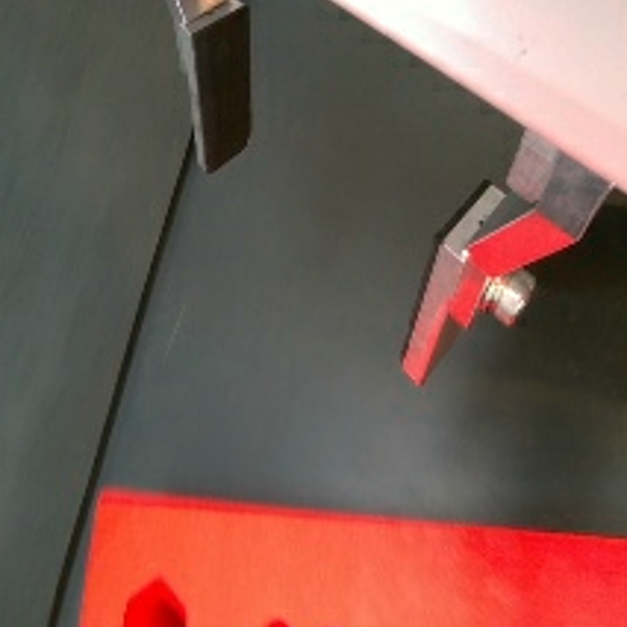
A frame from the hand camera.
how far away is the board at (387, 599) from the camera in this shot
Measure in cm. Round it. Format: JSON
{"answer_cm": 16}
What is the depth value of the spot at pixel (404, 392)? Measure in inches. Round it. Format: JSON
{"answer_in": 9}
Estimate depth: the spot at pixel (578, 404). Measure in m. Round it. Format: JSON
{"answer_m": 0.20}
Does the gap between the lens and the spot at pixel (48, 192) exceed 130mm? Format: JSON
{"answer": true}
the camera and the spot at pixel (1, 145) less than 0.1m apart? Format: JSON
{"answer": false}
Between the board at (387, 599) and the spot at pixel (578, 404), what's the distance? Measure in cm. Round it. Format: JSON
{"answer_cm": 11}
